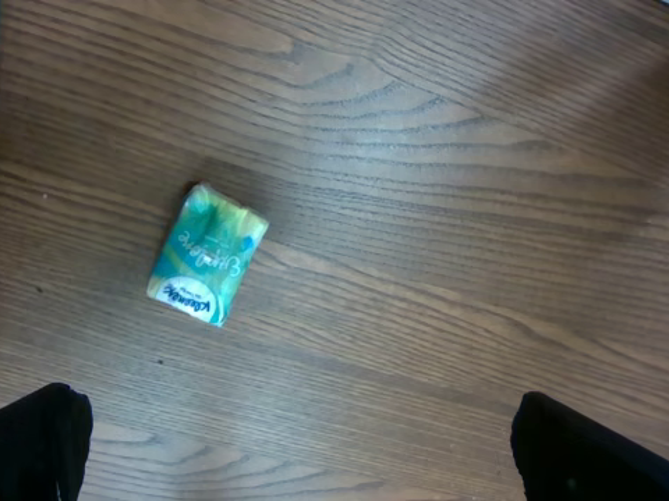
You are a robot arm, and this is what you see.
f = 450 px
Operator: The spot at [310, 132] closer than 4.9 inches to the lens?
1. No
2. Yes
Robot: 1. No
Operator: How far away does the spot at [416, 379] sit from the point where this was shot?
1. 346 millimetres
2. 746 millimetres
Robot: 1. 346 millimetres
